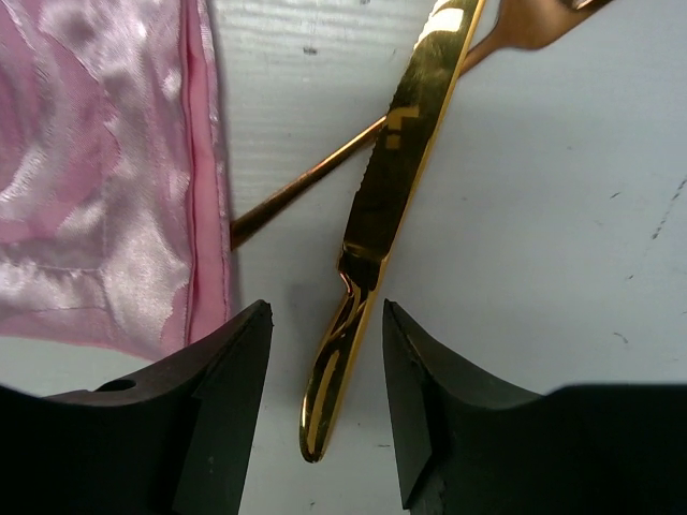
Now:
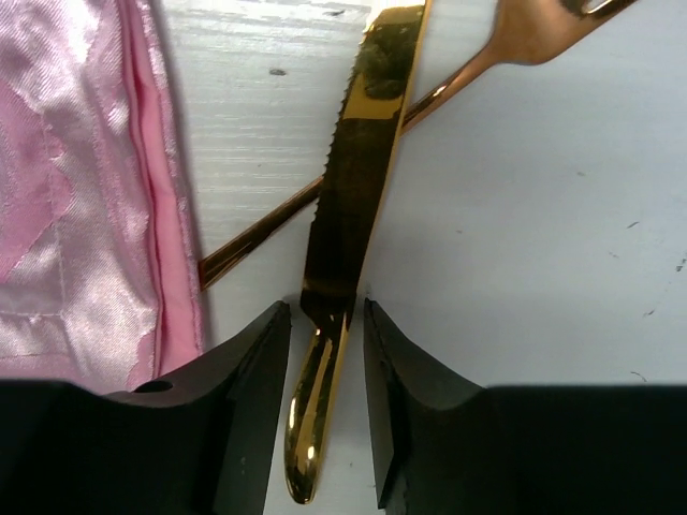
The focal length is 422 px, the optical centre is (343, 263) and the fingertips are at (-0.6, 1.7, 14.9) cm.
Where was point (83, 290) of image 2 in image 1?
[123, 247]
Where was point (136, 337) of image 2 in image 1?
[171, 291]
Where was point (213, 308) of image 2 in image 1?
[240, 268]
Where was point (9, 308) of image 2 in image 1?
[52, 262]
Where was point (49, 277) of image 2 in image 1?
[93, 233]
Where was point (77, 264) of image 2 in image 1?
[120, 222]
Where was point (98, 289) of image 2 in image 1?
[137, 246]
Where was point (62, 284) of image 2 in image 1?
[104, 241]
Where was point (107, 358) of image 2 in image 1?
[143, 311]
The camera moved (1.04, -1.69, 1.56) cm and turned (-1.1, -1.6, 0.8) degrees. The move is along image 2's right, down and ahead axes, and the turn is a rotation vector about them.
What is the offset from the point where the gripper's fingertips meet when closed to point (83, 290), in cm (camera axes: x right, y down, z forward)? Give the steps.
Match in image 1: (123, 247)
Lens distortion: small
Corrected for the turn = (123, 247) rotated by (1.1, 1.6, -0.8) degrees = (137, 242)
Parallax in x = 137 − 83 = 54 px
Pixels from centre = 137 − 343 = -206 px
Depth = (focal length × move right − pixels from centre × move ahead) / parallax = (422 × 1.04 − (-206) × 1.56) / 54 = (438.88 − (-321.36)) / 54 = 760.24 / 54 = 14.1 cm
Right of the camera = (x − centre x) × depth / focal length = (83 − 343) × 14.1 / 422 = -8.7 cm
Down from the camera = (y − centre y) × depth / focal length = (290 − 263) × 14.1 / 422 = 0.9 cm
From the fingertips = (right, down, depth) − fingertips = (-8.7, 0.9, 14.1) − (-0.6, 1.7, 14.9) = (-8.1, -0.8, -0.8) cm
Would closing now pinch that exact spot? no
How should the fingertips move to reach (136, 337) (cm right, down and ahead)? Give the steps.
Match in image 1: (171, 291)
Lens distortion: small
Corrected for the turn = (171, 291) rotated by (1.1, 1.6, -0.8) degrees = (185, 285)
Parallax in y = 285 − 337 = -52 px
Pixels from centre = 285 − 263 = 22 px
Depth = (focal length × move down − pixels from centre × move ahead) / parallax = (422 × (-1.69) − 22 × 1.56) / (-52) = (-713.18 − 34.32) / (-52) = -747.5 / (-52) = 14.4 cm
Right of the camera = (x − centre x) × depth / focal length = (136 − 343) × 14.4 / 422 = -7.1 cm
Down from the camera = (y − centre y) × depth / focal length = (337 − 263) × 14.4 / 422 = 2.5 cm
From the fingertips = (right, down, depth) − fingertips = (-7.1, 2.5, 14.4) − (-0.6, 1.7, 14.9) = (-6.5, 0.8, -0.5) cm
Would closing now pinch that exact spot? no
